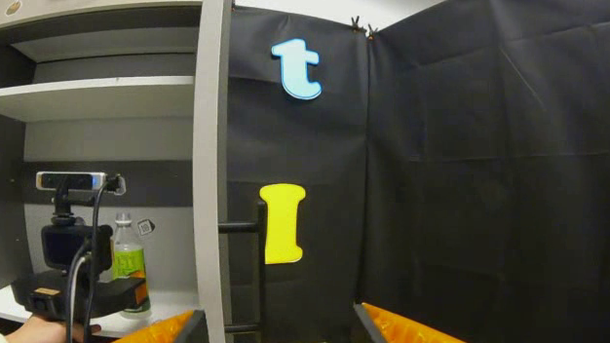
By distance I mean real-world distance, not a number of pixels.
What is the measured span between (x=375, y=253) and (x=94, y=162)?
1035mm

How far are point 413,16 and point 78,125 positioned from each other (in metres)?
1.261

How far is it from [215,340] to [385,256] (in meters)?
1.045

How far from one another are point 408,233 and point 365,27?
3.573ft

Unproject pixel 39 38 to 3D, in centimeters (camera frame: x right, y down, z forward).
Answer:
(-53.3, -31.6, 40.7)

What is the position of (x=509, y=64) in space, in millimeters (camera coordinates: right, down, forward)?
(619, -354, 737)

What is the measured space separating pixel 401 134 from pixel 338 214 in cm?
42.3

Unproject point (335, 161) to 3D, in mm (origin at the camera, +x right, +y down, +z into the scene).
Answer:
(121, -45, 1212)

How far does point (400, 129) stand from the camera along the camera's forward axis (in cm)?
113.1

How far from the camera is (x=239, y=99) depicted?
107.3 cm

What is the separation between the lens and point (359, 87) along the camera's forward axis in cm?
129.3

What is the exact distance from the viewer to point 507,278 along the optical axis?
2.284 feet

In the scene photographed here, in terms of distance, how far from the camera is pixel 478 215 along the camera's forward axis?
0.818 metres

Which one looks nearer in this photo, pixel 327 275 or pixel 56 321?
pixel 56 321

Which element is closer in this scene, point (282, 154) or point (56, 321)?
point (56, 321)

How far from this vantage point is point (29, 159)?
566 mm

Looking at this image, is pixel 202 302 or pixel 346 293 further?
pixel 346 293

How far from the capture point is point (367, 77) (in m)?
1.311

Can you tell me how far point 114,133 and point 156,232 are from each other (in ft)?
0.983

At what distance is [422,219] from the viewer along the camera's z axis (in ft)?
3.308

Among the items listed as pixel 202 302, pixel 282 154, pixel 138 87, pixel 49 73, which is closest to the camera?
pixel 202 302

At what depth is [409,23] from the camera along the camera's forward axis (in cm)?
109.9

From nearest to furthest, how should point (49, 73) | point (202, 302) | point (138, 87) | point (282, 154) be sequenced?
point (202, 302) < point (138, 87) < point (49, 73) < point (282, 154)
